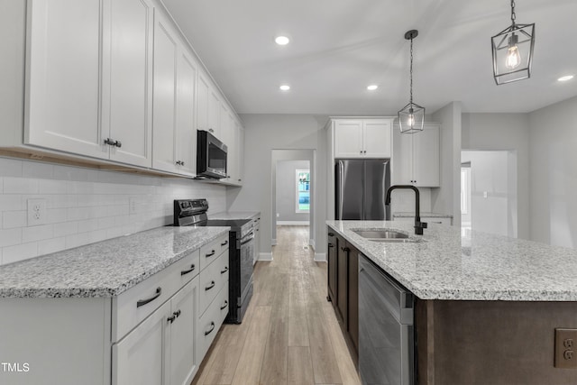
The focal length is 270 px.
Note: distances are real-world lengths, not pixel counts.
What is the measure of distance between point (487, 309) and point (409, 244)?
69cm

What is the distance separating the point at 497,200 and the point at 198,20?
6.02 m

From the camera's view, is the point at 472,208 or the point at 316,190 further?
the point at 472,208

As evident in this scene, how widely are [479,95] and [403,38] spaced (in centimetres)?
229

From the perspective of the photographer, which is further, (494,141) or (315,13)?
(494,141)

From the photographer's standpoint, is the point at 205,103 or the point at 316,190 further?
the point at 316,190

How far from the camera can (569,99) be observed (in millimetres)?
4109

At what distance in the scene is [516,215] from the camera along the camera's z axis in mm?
4844

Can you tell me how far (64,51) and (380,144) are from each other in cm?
410

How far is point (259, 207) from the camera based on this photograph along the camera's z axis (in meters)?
4.89

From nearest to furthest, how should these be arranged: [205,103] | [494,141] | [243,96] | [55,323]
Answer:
[55,323], [205,103], [243,96], [494,141]

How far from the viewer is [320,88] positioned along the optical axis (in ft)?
12.2

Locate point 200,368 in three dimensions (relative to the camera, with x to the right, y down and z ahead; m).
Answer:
(-0.61, 1.22, 1.85)

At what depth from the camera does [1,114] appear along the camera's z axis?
873 millimetres

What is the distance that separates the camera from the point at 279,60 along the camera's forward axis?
2.95 metres

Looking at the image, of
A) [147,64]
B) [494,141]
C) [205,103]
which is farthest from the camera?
[494,141]

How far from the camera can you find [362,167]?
14.0 ft

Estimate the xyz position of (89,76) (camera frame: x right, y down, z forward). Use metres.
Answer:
(-0.87, -0.51, 1.17)

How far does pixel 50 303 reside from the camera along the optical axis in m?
0.87

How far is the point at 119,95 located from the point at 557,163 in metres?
5.95

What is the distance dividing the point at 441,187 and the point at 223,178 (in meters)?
3.70

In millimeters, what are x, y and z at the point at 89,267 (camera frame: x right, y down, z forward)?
(-803, 302, 1076)

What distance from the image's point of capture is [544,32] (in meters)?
2.46
